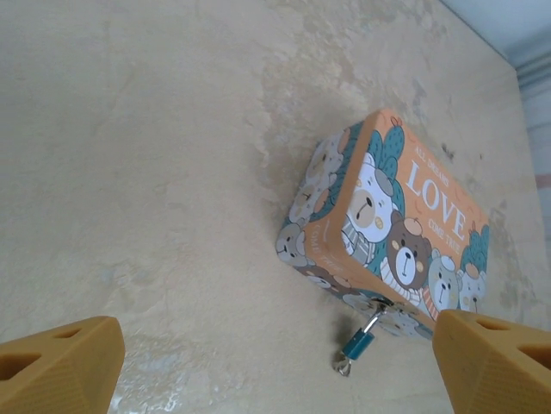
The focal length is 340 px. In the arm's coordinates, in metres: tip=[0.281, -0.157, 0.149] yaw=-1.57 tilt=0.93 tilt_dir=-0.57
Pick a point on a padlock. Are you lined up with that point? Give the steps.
Padlock: pixel (357, 344)
Going straight down, the gripper lands at: (142, 313)
Gap right in the image ≈ 0.162 m
Gap up in the image ≈ -0.024 m
Image right, in the arm's axes = (cos(yaw), sin(yaw)) = (cos(-1.57), sin(-1.57)) = (0.001, -1.000)
Image up, in the arm's axes = (-sin(yaw), cos(yaw)) = (1.000, 0.001)
Move = gap right * image right + gap up * image up = 0.162 * (0.001, -1.000) + (-0.024) * (1.000, 0.001) = (-0.024, -0.162) m
Target = tip + move = (0.281, -0.157) + (-0.024, -0.162) = (0.257, -0.319) m
Length of the move = sqrt((-0.024)^2 + (-0.162)^2) = 0.164 m
Lined up (within 0.02 m)? 0.164 >= 0.02, so no
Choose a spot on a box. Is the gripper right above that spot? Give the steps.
Box: pixel (405, 216)
Going straight down, the gripper lands at: (142, 313)
Gap right in the image ≈ 0.158 m
Gap up in the image ≈ 0.068 m
Image right, in the arm's axes = (cos(yaw), sin(yaw)) = (cos(-1.57), sin(-1.57)) = (0.001, -1.000)
Image up, in the arm's axes = (-sin(yaw), cos(yaw)) = (1.000, 0.001)
Move = gap right * image right + gap up * image up = 0.158 * (0.001, -1.000) + 0.068 * (1.000, 0.001) = (0.068, -0.158) m
Target = tip + move = (0.281, -0.157) + (0.068, -0.158) = (0.349, -0.315) m
Length of the move = sqrt(0.068^2 + (-0.158)^2) = 0.172 m
Lined up (within 0.02 m)? 0.172 >= 0.02, so no
